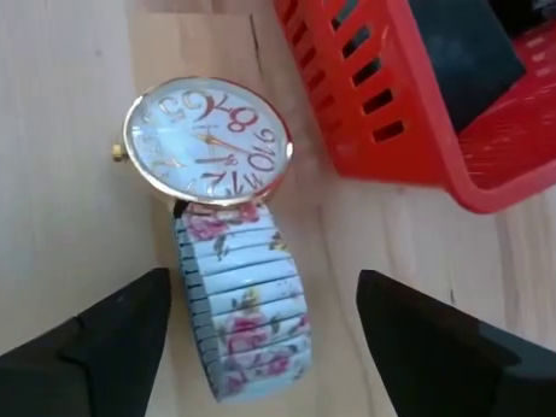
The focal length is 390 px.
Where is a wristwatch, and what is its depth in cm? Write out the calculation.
Location: (226, 229)
Edges: (173, 78), (298, 378)
Span in pixels = √((298 − 173)² + (378 − 78)²) = 325 px
True span ≈ 7.7 cm
Depth = focal length × true span / span in pixels = 390 × 7.7 / 325 = 9.2 cm
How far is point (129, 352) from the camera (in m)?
0.076
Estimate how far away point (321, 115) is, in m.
0.119
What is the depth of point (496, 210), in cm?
7.2
